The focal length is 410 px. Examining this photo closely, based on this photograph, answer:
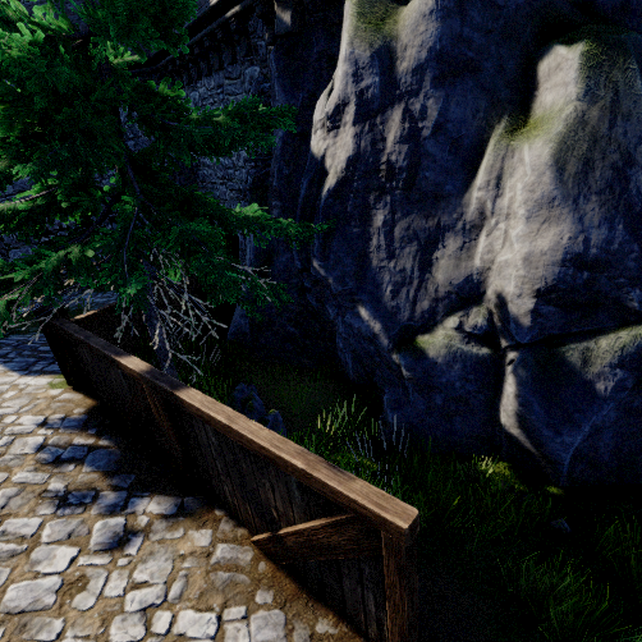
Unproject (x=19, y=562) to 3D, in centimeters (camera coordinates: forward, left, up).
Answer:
(379, 284, -228)

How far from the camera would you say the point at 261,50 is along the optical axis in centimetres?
1088

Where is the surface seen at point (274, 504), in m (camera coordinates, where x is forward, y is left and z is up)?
(3.63, 0.42, -1.65)

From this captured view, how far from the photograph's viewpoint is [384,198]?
24.0ft

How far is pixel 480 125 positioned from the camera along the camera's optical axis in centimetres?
680

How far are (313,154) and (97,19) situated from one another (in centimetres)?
393

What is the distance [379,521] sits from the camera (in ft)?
8.08

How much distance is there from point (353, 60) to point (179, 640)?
8.61m

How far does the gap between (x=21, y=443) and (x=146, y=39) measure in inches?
213

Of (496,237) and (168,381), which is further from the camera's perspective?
(496,237)

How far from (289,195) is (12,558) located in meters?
8.13

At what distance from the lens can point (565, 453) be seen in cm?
603

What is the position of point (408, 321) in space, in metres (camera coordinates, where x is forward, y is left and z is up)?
(7.14, -1.53, -0.02)

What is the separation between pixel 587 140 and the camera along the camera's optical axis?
5.89m

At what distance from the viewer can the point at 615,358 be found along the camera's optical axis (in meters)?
5.77

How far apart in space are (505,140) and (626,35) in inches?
74.2

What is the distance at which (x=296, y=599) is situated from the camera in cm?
371

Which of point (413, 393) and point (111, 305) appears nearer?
point (413, 393)

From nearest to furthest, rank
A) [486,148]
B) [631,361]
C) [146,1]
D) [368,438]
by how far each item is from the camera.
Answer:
[146,1]
[631,361]
[486,148]
[368,438]

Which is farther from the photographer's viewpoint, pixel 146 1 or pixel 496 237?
pixel 496 237

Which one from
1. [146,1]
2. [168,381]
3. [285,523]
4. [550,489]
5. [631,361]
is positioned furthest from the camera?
[550,489]

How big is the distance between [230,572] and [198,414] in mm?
1565

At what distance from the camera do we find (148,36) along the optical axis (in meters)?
5.28
